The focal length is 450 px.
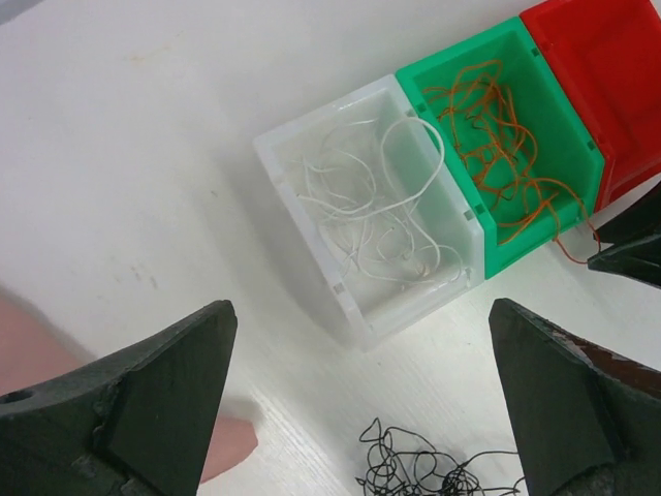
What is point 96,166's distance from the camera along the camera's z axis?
393 millimetres

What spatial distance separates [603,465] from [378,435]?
1.082ft

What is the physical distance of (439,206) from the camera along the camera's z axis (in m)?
0.355

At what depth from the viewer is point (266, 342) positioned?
383mm

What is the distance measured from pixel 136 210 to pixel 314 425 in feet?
0.773

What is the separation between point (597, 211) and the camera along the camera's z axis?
0.379 m

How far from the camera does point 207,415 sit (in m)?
0.124

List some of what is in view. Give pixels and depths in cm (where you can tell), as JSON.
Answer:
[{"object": "clear bin", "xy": [305, 222]}, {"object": "green bin", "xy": [558, 93], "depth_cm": 34.4}]

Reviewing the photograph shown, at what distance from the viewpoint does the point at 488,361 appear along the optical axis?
393 mm

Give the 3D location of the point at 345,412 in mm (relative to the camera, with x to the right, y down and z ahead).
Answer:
(13, 141, 380)

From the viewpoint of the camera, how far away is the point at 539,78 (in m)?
0.349

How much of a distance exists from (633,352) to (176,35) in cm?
52.0

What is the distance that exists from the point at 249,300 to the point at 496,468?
10.37 inches

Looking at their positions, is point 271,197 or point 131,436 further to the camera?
point 271,197

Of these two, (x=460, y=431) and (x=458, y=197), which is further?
(x=460, y=431)

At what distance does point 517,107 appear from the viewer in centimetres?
38.9

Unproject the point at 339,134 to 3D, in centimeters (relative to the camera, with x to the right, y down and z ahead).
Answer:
(0.8, -9.1, 36.1)

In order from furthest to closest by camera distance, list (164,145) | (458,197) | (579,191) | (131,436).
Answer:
1. (164,145)
2. (579,191)
3. (458,197)
4. (131,436)
